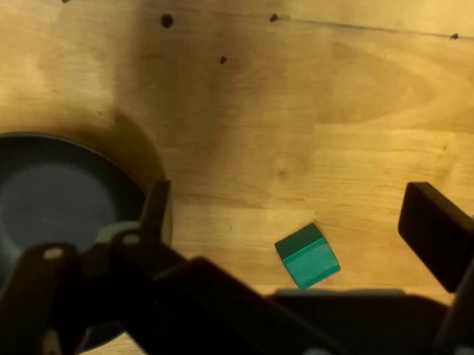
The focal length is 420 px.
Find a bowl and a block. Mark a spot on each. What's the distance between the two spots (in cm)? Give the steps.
Bowl: pixel (37, 210), depth ~ 33.1 cm
Block: pixel (308, 256), depth ~ 35.6 cm
Offset in the image plane ~ 22.1 cm
Depth offset = 35.6 - 33.1 = 2.5 cm
Distance = sqrt(offset in the image plane**2 + depth offset**2) = sqrt(22.1**2 + 2.5**2) = 22.2 cm
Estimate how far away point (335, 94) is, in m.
0.327
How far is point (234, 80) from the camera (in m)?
0.316
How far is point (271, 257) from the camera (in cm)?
36.5
